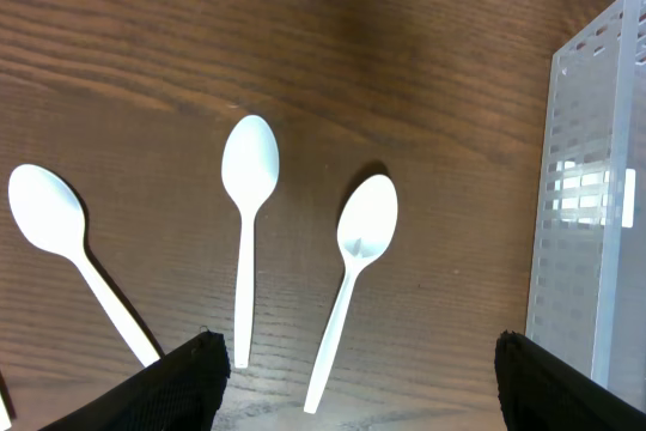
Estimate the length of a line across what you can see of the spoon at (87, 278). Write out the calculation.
True size ≈ 12.9 cm
Edge pixels: (20, 166), (124, 340)
Size in pixels = √((124 − 20)² + (340 − 166)²) = 203 px
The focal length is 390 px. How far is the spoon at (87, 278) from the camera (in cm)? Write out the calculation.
Depth = focal length × true size / size in pixels = 390 × 12.9 / 203 = 24.8 cm
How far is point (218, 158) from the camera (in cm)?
26.3
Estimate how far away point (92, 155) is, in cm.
25.2
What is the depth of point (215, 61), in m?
0.264
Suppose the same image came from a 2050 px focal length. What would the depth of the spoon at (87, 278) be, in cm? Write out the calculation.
Depth = focal length × true size / size in pixels = 2050 × 12.9 / 203 = 130.3 cm
